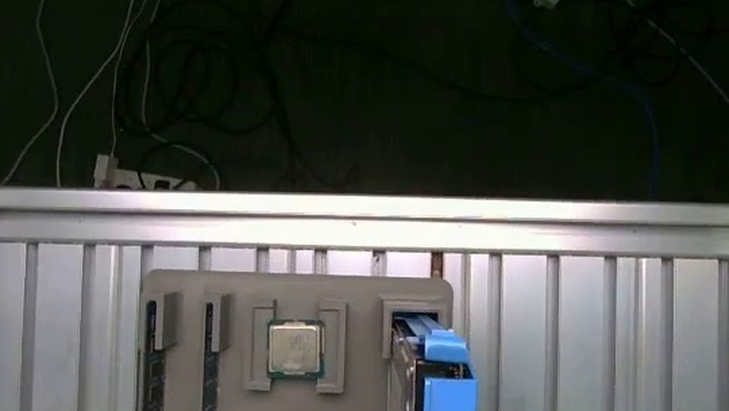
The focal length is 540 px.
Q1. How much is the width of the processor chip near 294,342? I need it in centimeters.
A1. 3.5 cm.

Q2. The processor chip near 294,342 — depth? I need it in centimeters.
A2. 34.3 cm.

